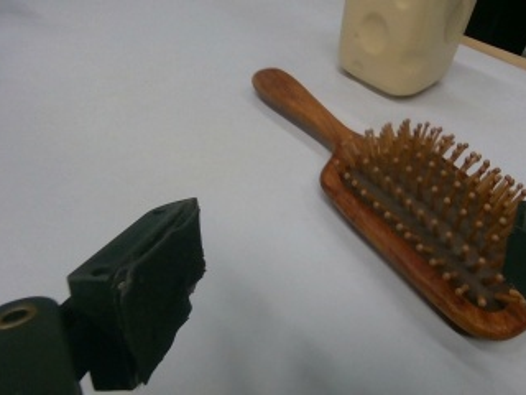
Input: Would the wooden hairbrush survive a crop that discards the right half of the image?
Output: no
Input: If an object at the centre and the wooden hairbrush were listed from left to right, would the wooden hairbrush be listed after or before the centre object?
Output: after
